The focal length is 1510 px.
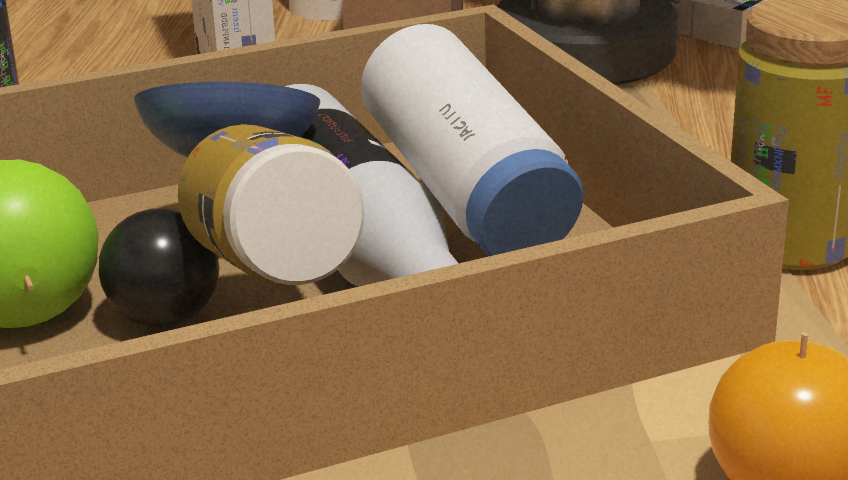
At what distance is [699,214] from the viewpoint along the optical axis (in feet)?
2.155

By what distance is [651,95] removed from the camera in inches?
38.38

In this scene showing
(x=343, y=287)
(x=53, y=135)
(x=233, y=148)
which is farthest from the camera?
(x=53, y=135)

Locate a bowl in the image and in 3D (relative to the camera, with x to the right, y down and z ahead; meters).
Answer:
[222, 109], at (-0.096, -0.062, 0.722)

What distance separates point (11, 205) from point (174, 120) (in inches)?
3.59

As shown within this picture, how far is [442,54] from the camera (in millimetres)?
752

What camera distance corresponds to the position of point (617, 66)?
0.982 metres

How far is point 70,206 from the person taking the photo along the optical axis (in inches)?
27.61

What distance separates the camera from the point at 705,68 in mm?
1016

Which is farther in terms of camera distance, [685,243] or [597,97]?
[597,97]

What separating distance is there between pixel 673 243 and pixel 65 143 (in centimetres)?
35.7

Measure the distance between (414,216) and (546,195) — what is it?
64 millimetres

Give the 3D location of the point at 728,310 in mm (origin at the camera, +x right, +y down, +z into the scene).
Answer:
(137, 32, 681)

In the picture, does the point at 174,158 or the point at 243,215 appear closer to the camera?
the point at 243,215

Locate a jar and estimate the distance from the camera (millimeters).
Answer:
(271, 204), 621 millimeters

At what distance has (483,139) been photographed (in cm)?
69.5

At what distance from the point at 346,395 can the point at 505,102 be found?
0.594ft

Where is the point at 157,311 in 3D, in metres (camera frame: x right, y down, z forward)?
(-0.123, 0.033, 0.698)

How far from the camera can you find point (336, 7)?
1.119 metres
